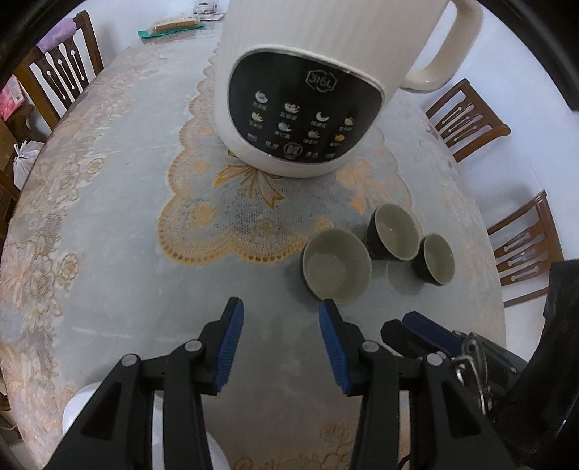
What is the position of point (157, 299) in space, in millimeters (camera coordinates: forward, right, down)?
(151, -96, 42)

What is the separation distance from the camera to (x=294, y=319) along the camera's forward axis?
0.565ft

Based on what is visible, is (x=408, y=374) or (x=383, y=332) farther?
(x=383, y=332)

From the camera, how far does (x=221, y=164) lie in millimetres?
209

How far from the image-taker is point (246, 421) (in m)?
0.133

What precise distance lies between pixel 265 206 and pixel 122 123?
9.03 inches

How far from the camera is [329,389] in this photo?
0.156m

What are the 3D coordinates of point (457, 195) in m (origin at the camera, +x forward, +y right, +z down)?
(0.317, 0.340, -0.099)

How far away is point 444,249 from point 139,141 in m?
0.379

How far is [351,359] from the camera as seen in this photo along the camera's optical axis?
0.235 ft

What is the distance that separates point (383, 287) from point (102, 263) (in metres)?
0.265

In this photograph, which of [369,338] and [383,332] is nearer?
[383,332]

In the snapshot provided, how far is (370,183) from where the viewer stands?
0.250m

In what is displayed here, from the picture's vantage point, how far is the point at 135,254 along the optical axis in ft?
0.519

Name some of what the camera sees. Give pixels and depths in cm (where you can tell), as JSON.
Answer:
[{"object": "large cream electric kettle", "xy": [308, 90], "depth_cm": 11.3}, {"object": "lace doily", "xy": [224, 213]}, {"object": "white plate", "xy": [77, 408]}]

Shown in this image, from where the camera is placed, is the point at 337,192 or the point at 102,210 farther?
the point at 337,192

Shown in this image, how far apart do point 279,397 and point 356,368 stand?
0.112 metres

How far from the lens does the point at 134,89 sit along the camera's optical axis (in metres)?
0.229
